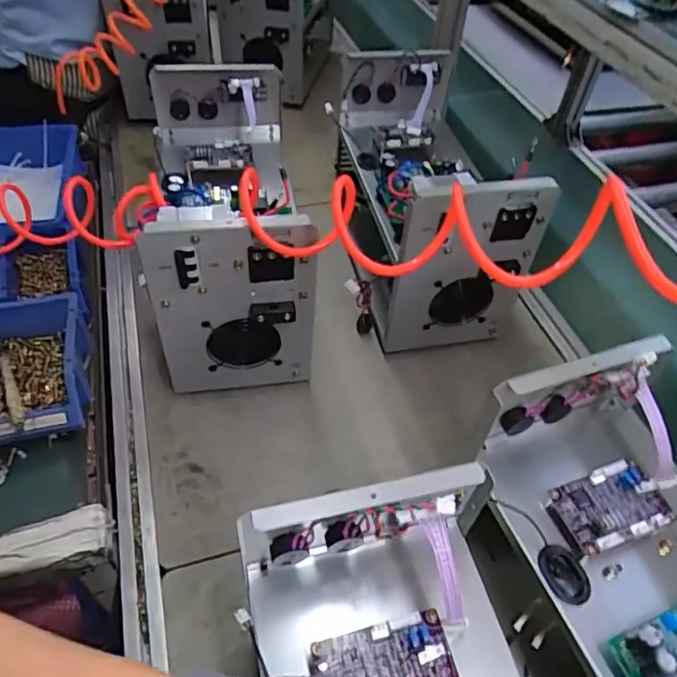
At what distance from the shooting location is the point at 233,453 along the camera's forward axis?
707mm

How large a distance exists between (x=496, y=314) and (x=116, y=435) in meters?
0.55

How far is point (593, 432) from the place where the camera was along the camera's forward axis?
1.893 ft

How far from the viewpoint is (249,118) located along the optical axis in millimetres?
830

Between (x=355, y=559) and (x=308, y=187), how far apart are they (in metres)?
0.74

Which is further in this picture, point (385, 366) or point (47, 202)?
point (47, 202)

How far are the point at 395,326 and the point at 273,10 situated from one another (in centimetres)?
68.7

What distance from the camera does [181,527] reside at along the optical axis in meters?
0.62

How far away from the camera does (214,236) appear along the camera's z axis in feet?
1.78

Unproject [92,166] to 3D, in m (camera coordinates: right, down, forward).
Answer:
(-0.455, -0.318, 1.027)

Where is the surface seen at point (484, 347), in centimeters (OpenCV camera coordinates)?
(21.8, 1.4, 82.8)

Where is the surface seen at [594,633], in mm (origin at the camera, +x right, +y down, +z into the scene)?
(196, 226, 426)

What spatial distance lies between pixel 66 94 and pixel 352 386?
2.813 feet

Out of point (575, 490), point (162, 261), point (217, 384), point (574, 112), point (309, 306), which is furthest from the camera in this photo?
point (574, 112)

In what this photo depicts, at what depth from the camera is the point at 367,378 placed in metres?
0.79

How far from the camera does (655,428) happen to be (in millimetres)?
473

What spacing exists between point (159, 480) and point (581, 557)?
0.47 meters

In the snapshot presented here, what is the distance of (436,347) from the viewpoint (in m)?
0.82

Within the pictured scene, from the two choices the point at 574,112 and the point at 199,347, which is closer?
the point at 199,347

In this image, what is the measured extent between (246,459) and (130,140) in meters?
0.77

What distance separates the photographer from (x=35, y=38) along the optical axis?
1045 millimetres

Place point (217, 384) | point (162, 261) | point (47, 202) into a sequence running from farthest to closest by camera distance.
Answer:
point (47, 202) > point (217, 384) > point (162, 261)

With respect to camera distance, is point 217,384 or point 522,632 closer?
point 522,632
